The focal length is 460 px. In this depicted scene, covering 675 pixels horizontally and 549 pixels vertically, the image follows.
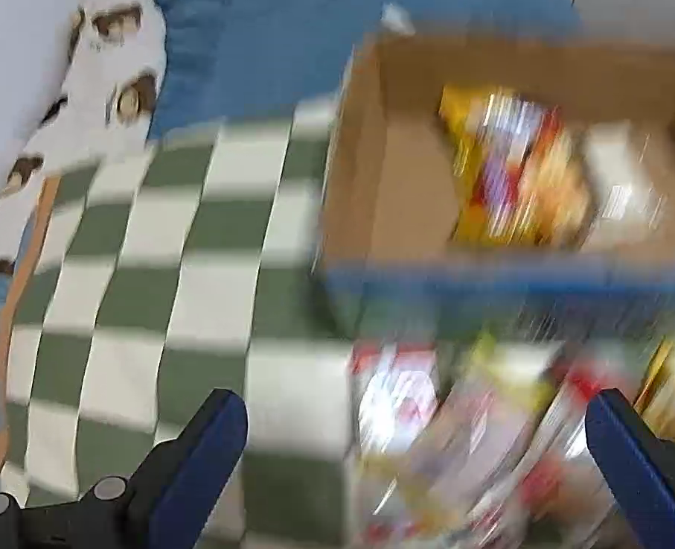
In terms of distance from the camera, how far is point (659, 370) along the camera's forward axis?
254 millimetres

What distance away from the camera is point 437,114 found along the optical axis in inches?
15.88

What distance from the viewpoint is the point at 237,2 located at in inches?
47.11

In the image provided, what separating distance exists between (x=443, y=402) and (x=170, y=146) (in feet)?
1.20

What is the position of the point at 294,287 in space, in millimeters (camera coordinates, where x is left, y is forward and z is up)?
(32, 343, -9)

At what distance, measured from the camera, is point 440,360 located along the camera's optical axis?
0.30 meters

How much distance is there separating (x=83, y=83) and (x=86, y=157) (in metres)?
0.25

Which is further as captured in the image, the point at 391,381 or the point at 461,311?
the point at 391,381

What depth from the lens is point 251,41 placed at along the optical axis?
1093 mm

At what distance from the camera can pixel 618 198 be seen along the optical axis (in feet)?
0.99

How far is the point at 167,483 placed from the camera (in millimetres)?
76

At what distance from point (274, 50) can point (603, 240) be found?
99.5cm

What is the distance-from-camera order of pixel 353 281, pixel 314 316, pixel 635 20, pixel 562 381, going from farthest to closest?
pixel 635 20 → pixel 314 316 → pixel 562 381 → pixel 353 281

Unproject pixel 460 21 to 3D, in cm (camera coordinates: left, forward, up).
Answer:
(-29.3, 101.5, 64.7)

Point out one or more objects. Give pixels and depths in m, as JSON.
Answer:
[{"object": "checkered blanket", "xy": [173, 280], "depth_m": 0.367}]

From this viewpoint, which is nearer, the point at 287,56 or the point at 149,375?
the point at 149,375

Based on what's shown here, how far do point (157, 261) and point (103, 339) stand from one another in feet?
0.27

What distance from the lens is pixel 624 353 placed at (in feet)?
0.87
